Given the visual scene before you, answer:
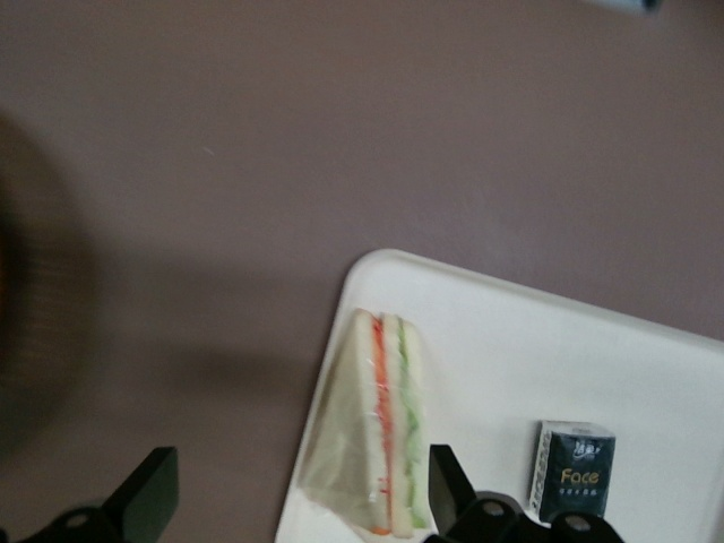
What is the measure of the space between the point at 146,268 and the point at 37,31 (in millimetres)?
178

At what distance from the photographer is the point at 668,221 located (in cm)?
36.8

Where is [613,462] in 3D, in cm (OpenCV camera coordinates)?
(21.2, 15.8, 37.2)

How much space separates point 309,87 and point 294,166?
6.0cm

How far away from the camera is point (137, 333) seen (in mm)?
321

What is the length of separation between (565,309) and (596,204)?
0.297ft

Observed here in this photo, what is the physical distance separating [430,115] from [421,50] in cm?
5.1

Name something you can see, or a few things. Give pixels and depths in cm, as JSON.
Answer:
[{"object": "cream tray", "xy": [566, 361], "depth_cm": 36.2}, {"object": "sandwich", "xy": [378, 423], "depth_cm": 28.1}, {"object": "small black box", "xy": [574, 472], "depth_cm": 34.1}]

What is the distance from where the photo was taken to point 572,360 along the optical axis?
36.3 centimetres

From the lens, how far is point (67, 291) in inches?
12.32

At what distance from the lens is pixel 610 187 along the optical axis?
0.360 metres

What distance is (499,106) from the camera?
346 mm

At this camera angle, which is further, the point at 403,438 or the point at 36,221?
the point at 36,221

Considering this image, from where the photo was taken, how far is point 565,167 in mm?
355

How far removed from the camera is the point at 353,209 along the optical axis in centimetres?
33.6

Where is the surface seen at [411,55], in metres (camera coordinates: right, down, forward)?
(0.035, -0.170, 0.336)
